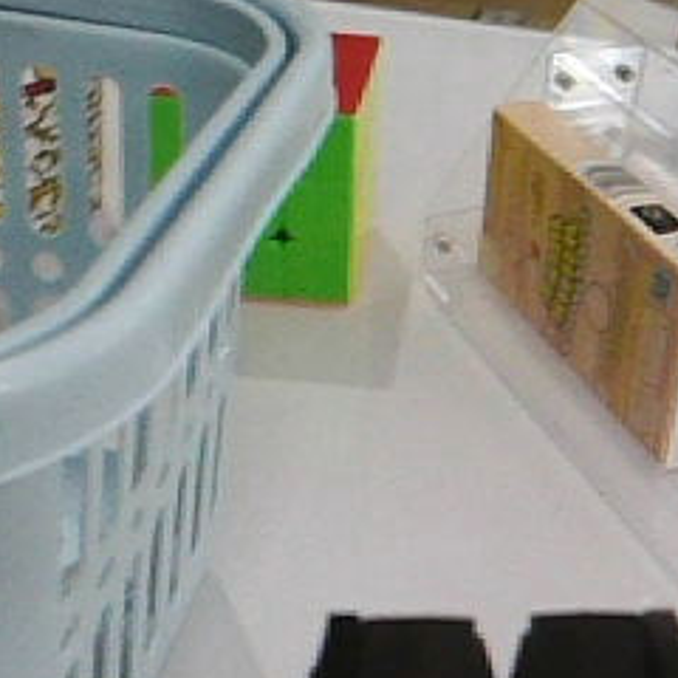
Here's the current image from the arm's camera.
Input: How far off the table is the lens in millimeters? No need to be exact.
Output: 321
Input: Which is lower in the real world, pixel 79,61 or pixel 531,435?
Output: pixel 531,435
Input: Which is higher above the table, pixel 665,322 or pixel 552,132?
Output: pixel 552,132
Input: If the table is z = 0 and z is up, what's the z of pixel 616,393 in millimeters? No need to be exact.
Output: 20
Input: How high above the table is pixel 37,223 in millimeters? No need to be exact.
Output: 108
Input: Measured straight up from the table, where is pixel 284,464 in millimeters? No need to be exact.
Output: 0
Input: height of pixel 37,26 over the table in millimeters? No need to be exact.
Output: 171
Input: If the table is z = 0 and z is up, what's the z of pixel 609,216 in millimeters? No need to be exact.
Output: 84
